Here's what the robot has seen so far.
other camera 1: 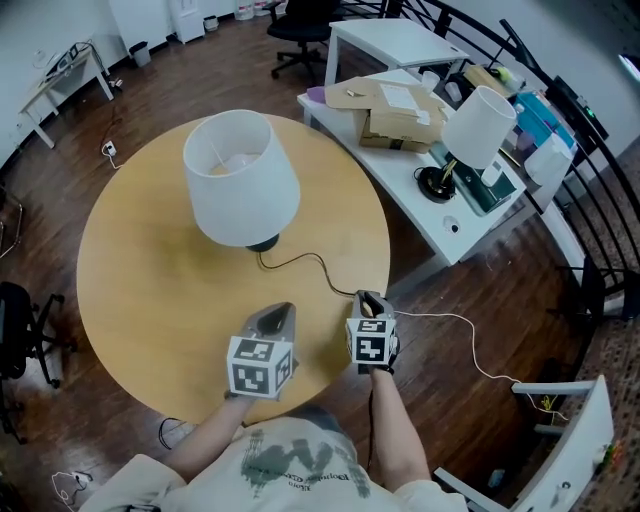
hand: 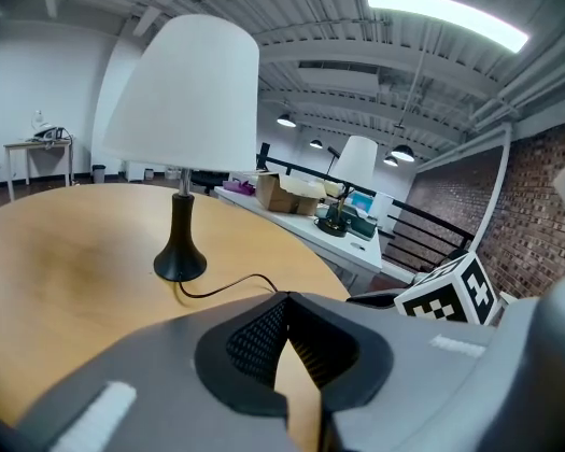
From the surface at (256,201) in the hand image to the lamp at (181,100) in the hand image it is 0.645 m.
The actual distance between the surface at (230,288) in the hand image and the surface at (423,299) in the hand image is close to 0.272 m.
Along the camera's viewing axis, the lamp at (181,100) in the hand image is 0.108 m out.
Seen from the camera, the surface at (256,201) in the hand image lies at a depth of 0.751 m.
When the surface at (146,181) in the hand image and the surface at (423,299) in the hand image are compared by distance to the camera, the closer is the surface at (423,299) in the hand image.
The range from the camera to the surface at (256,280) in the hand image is 0.311 m.
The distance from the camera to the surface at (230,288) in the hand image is 0.273 m.
